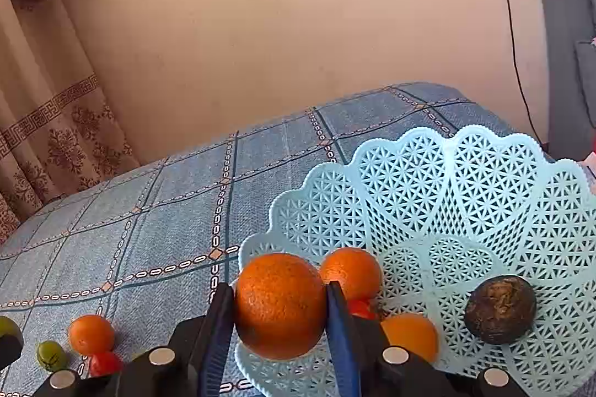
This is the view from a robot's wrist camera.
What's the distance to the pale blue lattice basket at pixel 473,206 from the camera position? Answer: About 0.216 m.
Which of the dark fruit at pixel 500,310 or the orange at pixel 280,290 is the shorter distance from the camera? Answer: The orange.
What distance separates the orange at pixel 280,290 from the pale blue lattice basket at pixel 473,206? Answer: About 0.177 m.
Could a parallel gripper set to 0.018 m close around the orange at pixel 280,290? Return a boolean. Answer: False
